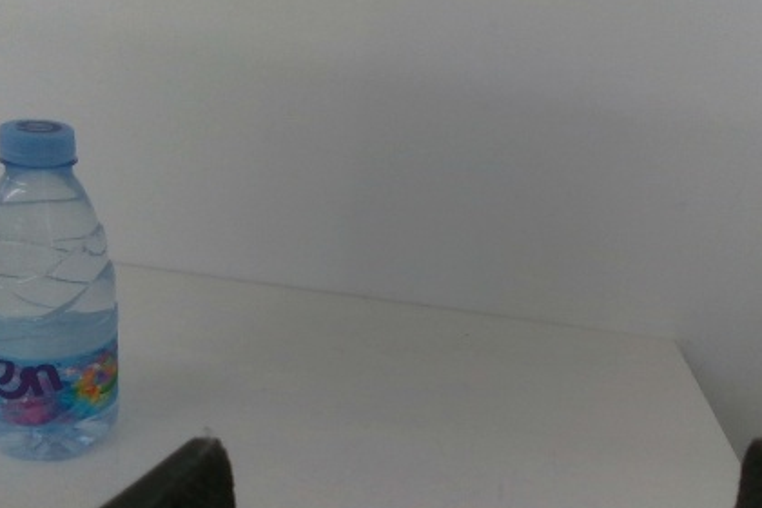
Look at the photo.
- the blue cap horizontal side vs hand: Left
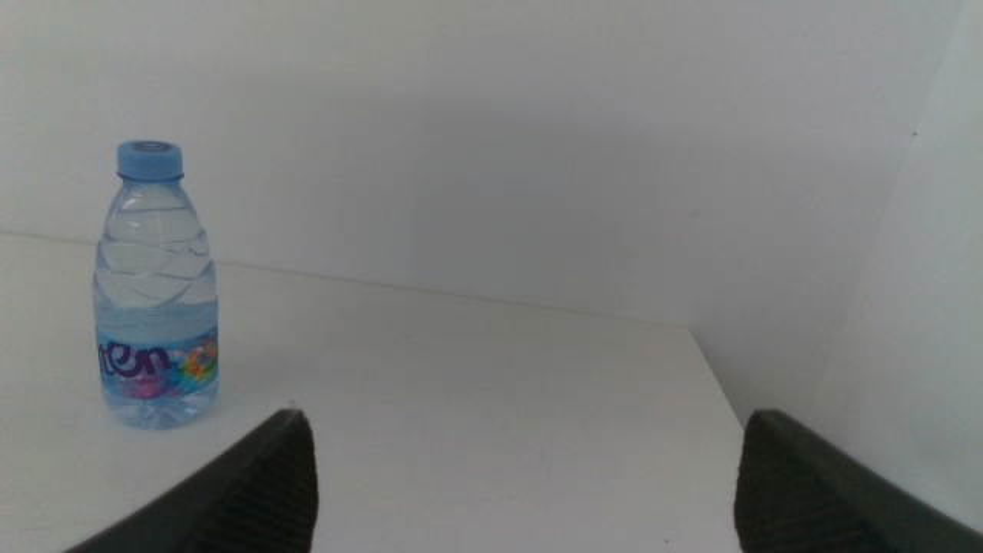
- the blue cap horizontal side vs hand: Left
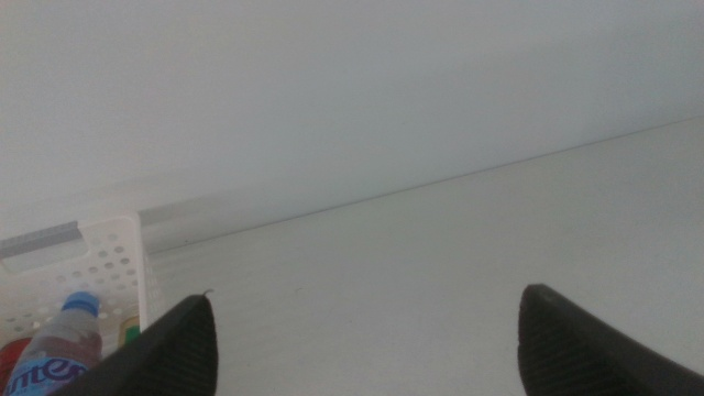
- the bottle at [59, 355] horizontal side vs hand: Left
